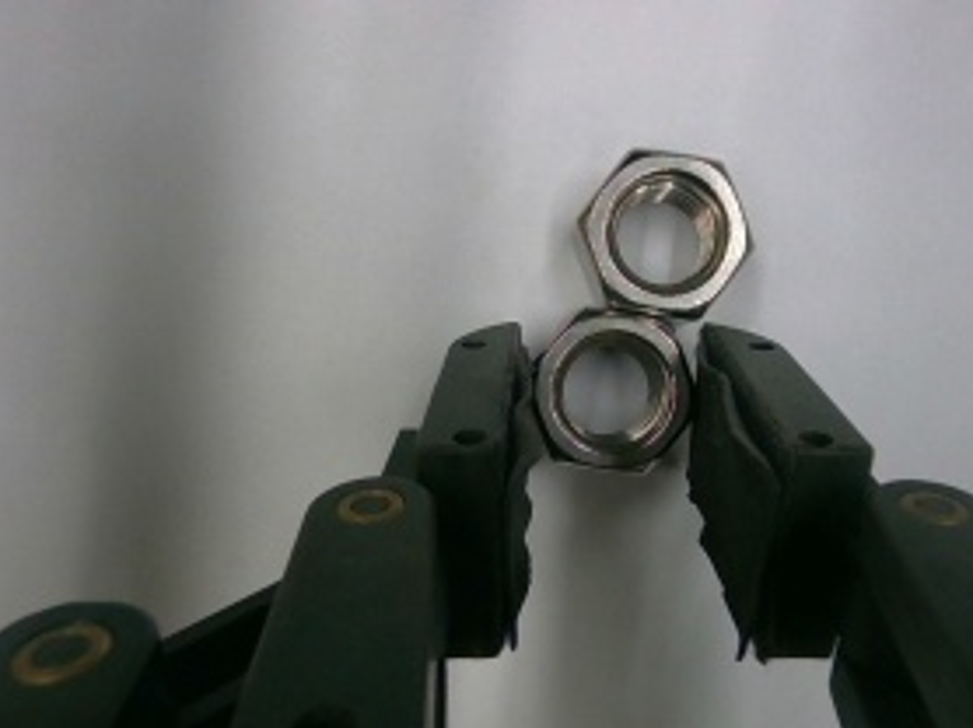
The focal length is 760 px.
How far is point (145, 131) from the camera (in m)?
0.108
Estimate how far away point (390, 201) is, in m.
0.110
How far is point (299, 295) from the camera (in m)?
0.111
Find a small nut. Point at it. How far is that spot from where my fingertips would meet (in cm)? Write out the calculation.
Where the fingertips would meet: pixel (593, 387), depth ≈ 10.8 cm
Small nut: pixel (670, 180), depth ≈ 10.3 cm
Forward = object depth - fingertip depth = 10.3 - 10.8 = -0.5 cm
Right of the fingertips ≈ 1.0 cm
Down from the fingertips ≈ -2.8 cm
Straight-line distance = sqrt(forward^2 + right^2 + down^2) = sqrt((-0.5)^2 + 1.0^2 + (-2.8)^2) = 3.0 cm
